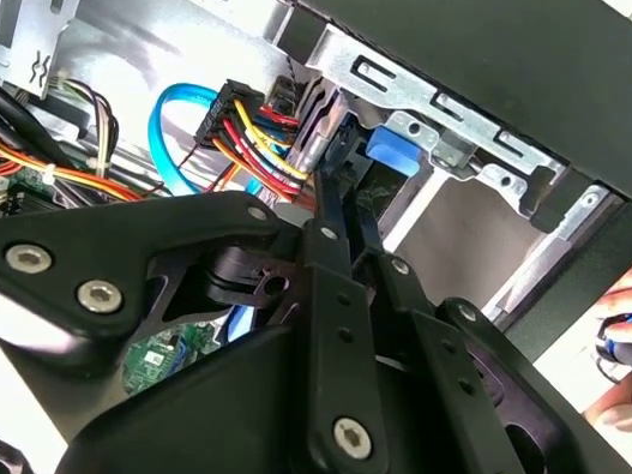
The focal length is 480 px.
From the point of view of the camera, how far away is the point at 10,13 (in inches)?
8.29

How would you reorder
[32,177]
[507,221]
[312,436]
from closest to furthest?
[312,436] → [507,221] → [32,177]

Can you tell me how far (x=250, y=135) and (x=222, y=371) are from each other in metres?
0.094

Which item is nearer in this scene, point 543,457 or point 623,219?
point 543,457

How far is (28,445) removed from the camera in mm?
65

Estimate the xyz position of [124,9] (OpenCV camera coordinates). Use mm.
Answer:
(-110, -130, 265)

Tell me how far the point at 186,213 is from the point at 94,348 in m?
0.038

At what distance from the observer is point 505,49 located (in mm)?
120

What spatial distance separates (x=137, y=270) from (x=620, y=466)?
93mm

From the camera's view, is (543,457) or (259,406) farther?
(543,457)

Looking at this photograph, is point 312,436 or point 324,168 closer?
point 312,436

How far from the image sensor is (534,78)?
0.124 metres

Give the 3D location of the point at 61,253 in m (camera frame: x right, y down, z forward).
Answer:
(-0.040, 0.003, 0.072)

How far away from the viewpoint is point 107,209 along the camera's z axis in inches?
3.40

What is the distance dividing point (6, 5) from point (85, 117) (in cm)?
8.8

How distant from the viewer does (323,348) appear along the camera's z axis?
0.255 ft

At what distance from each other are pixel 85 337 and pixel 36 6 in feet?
0.697

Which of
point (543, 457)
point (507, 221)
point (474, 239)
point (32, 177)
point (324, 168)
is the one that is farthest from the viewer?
point (32, 177)

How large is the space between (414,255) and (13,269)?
9.62 inches

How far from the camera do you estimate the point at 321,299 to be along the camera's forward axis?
0.295ft

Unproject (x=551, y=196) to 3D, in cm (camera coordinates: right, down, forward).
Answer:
(7.2, -1.2, 14.7)

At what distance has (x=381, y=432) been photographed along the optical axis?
0.222 feet

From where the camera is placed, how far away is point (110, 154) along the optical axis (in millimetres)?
242
